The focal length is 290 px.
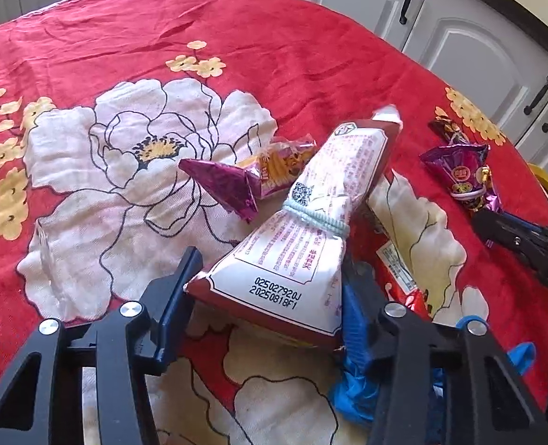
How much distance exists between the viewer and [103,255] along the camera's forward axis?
106 mm

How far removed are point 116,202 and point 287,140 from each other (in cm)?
10.3

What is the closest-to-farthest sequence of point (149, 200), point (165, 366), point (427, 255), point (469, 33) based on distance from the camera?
1. point (165, 366)
2. point (149, 200)
3. point (427, 255)
4. point (469, 33)

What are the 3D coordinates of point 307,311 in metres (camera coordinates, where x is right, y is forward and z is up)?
(0.011, 0.089, -0.029)

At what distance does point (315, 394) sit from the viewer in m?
0.10

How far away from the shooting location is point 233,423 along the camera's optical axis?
0.09 meters

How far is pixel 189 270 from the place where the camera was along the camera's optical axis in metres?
0.10

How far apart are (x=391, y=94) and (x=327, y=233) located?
0.19m

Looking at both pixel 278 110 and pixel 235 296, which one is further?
pixel 278 110

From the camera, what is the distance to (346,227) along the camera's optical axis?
107 mm

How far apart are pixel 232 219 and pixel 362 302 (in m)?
0.07

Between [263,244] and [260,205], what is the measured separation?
0.131ft

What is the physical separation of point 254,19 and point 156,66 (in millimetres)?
142

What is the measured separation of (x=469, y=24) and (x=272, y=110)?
0.65 m

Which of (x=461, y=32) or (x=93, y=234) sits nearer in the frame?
(x=93, y=234)

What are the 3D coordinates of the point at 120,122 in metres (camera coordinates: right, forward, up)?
(-0.090, 0.146, 0.057)

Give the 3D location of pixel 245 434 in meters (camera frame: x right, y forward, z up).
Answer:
(-0.009, 0.086, -0.079)

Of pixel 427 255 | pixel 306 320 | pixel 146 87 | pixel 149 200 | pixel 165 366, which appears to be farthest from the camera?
pixel 146 87

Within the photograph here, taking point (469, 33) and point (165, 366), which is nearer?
point (165, 366)

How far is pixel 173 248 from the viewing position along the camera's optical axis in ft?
0.39

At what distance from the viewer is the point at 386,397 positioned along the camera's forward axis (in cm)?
5.4

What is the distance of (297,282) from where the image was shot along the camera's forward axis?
9.2cm

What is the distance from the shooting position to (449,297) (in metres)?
0.14
